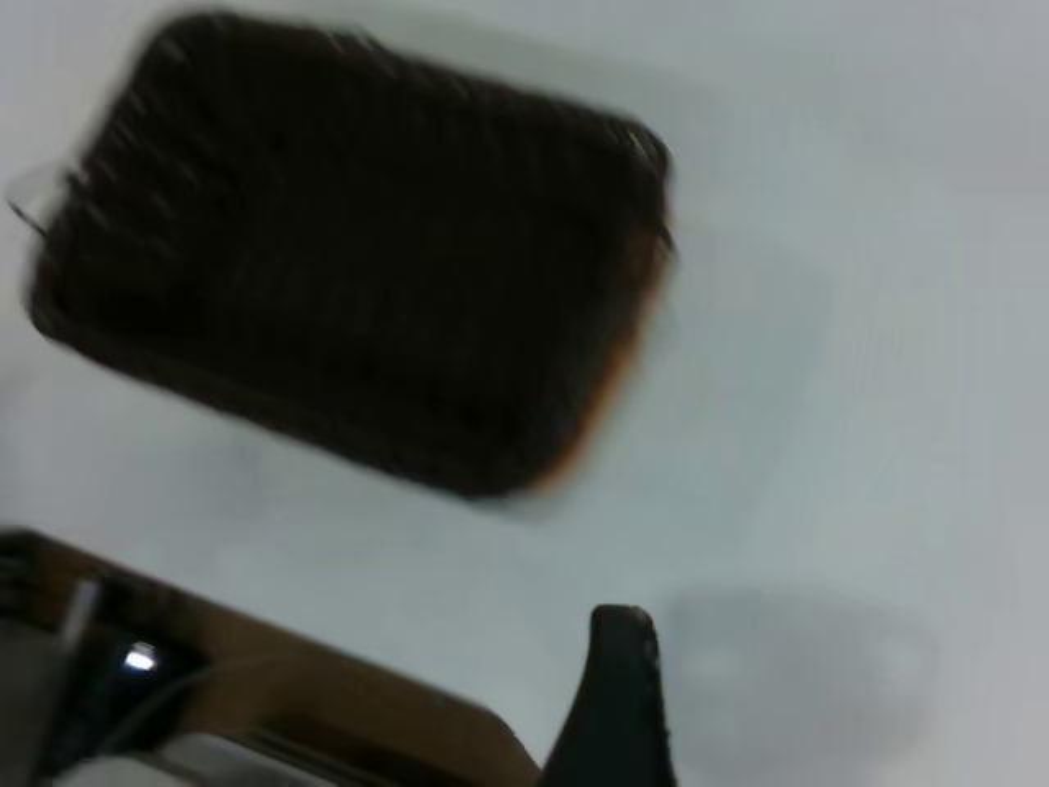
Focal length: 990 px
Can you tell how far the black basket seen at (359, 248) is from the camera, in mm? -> I'd say 606 mm.
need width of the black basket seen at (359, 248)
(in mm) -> Around 211 mm across.
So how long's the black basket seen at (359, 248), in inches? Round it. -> Approximately 12 in.
